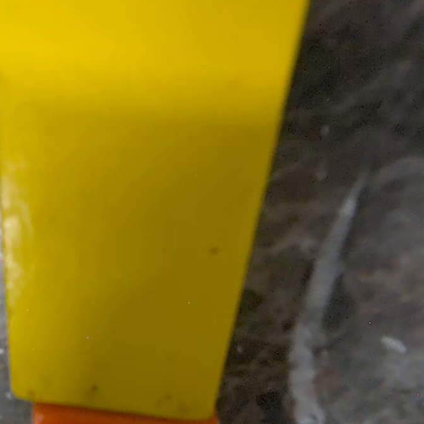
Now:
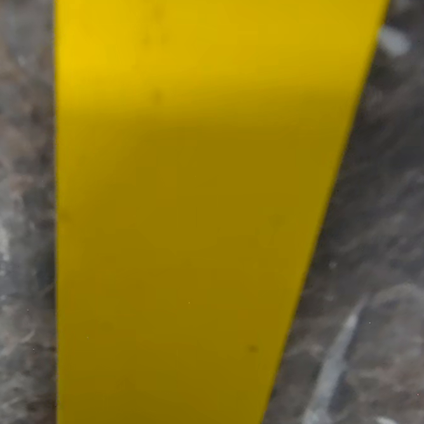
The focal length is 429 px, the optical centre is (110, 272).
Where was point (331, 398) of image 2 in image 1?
[326, 309]
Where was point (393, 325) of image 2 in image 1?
[399, 213]
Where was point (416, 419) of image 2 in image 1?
out of view
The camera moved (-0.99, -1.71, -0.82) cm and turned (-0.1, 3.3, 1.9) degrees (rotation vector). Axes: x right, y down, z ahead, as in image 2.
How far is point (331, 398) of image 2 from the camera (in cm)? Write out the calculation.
Match in image 1: (326, 309)
Lens distortion: small, but non-square pixels can throw off triangulation
Depth by eye ≈ 7.8 cm
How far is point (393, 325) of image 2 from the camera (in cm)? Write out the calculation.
Match in image 1: (399, 213)
Lens distortion: small
Corrected for the turn = (399, 213) rotated by (0.1, -3.3, -1.9) degrees = (362, 206)
Shift in y = 206 − 325 = -119 px
Pixels from centre = 206 − 272 = -66 px
Depth = (focal length × move down − pixels from centre × move ahead) / shift = (429 × (-1.71) − (-66) × (-0.82)) / (-119) = (-733.59 − 54.12) / (-119) = -787.71 / (-119) = 6.6 cm
